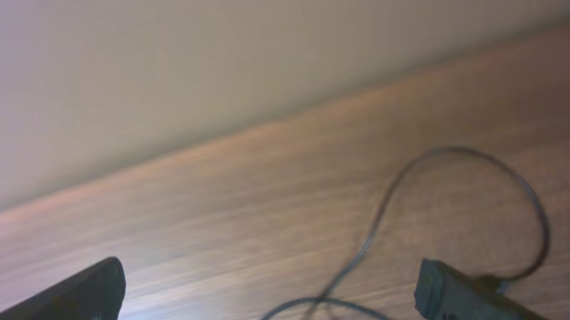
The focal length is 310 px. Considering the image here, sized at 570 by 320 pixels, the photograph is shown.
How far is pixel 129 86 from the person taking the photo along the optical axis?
1.006 ft

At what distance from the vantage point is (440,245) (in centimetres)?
25.5

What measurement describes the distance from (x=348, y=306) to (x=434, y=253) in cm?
8.1

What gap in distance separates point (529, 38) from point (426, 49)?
0.385 ft

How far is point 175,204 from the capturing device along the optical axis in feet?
1.116

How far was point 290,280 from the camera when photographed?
0.267 metres

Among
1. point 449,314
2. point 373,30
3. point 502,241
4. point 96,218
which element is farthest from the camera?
point 96,218

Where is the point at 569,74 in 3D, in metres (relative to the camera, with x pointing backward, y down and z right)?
(-0.313, -0.085, 0.280)

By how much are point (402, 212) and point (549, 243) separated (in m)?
0.105

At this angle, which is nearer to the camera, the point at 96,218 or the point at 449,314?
the point at 449,314

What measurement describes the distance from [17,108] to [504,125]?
1.567ft

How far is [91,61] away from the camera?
278 millimetres

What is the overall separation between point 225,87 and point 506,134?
0.915ft

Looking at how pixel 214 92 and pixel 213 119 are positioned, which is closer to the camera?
pixel 214 92

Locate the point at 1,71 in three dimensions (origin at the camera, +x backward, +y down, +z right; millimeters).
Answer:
(-268, -80, -255)

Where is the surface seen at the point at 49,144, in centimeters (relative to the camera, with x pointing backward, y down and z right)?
(-34.3, -1.8, -27.0)

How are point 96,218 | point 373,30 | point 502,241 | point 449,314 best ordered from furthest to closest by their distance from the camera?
point 96,218, point 373,30, point 502,241, point 449,314

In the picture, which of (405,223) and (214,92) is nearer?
(405,223)

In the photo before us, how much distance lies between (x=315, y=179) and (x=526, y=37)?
0.286m

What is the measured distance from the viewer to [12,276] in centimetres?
34.1

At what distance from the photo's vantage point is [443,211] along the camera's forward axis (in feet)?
0.882

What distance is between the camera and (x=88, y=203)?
37.3cm

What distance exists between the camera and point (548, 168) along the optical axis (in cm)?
26.8
